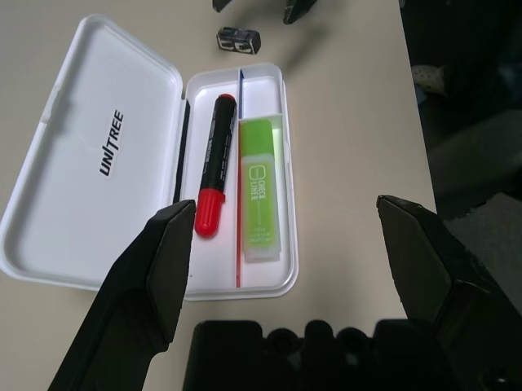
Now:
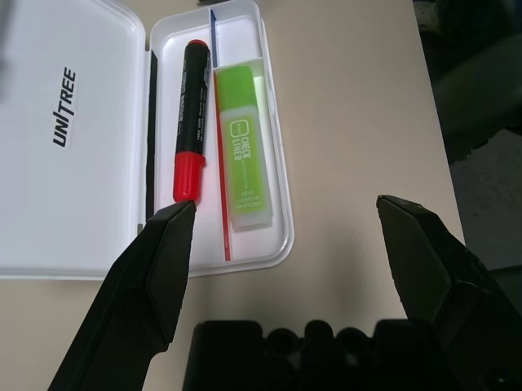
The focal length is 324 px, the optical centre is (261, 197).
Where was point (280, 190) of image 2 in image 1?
[288, 229]
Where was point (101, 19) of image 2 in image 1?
[148, 71]
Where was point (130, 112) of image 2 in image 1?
[164, 151]
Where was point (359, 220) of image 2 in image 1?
[357, 261]
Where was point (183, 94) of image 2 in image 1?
[210, 138]
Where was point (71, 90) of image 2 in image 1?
[118, 128]
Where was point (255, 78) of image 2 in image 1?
[274, 131]
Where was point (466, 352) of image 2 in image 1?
on the gripper
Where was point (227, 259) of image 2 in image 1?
[238, 286]
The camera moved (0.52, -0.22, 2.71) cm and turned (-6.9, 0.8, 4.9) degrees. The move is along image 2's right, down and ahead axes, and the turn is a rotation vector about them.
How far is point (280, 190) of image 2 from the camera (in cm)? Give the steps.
Same point in image 1: (288, 229)
Lens distortion: small
Corrected for the turn = (288, 229) rotated by (6.9, -0.8, -4.9) degrees = (284, 188)
Parallax in x = 284 - 280 = 4 px, too small to triangulate
Depth: about 19.4 cm
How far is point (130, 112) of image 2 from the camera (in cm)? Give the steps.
Same point in image 1: (164, 151)
Lens distortion: small
Corrected for the turn = (164, 151) rotated by (6.9, -0.8, -4.9) degrees = (151, 119)
Parallax in x = 151 - 130 = 21 px
Pixels from centre = 151 - 261 = -110 px
Depth = (focal length * move right - pixels from centre * move ahead) / parallax = (324 * 0.52 - (-110) * 2.71) / 21 = (168.48 - (-298.1)) / 21 = 466.58 / 21 = 22.2 cm
